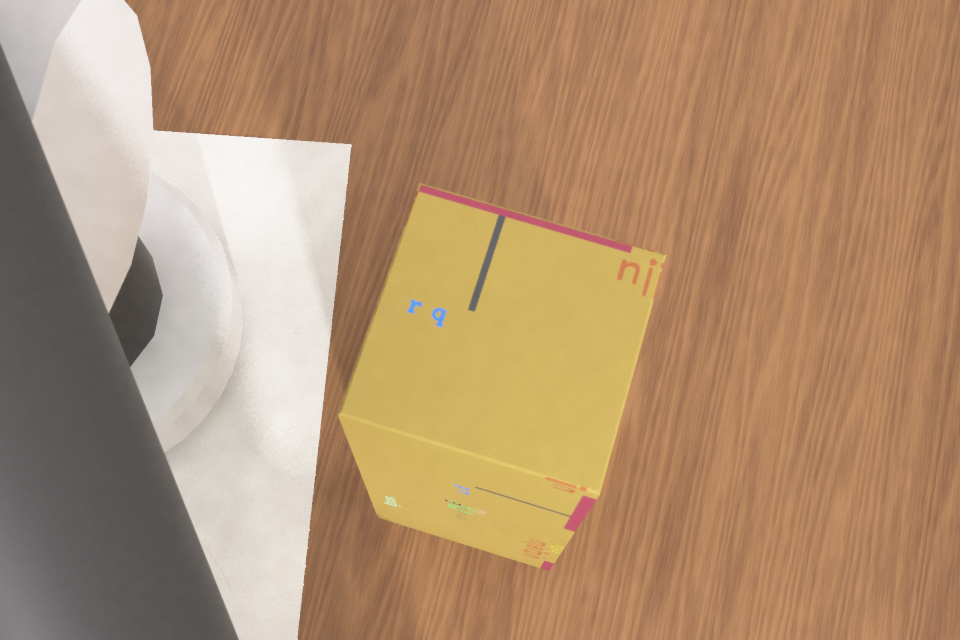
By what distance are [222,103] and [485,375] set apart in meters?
0.288

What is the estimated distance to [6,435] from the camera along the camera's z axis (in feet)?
0.773

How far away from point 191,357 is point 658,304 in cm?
20.5

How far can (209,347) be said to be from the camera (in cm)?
50.3

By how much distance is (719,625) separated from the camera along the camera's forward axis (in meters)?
0.508

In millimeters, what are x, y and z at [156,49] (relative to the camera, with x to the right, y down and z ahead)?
(-154, -129, 584)

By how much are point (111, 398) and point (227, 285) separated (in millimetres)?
260

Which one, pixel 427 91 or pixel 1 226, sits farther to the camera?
pixel 427 91

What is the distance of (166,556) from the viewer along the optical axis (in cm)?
26.9

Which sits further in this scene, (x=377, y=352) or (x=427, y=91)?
(x=427, y=91)

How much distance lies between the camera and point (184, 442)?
526mm

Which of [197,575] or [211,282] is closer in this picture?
[197,575]

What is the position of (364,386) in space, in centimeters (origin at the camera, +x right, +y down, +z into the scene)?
(-3.2, 1.8, 34.2)

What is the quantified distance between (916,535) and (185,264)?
329 millimetres

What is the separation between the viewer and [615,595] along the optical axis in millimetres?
511

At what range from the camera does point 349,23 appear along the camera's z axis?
1.938ft

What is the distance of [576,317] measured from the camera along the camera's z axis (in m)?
0.349

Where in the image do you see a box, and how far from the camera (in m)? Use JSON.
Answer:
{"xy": [496, 374], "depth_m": 0.344}
